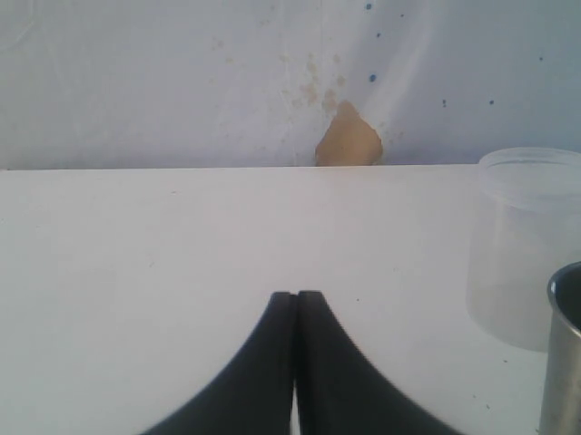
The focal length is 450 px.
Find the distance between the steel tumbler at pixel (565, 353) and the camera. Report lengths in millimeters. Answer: 221 millimeters.
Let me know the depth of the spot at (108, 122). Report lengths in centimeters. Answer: 74.5 centimeters.
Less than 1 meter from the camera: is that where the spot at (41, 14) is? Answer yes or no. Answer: Yes.
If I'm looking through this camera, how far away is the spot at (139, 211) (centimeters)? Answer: 60.7 centimeters.
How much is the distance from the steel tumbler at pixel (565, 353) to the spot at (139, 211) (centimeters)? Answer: 51.6 centimeters.
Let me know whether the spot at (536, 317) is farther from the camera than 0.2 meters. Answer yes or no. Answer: Yes.
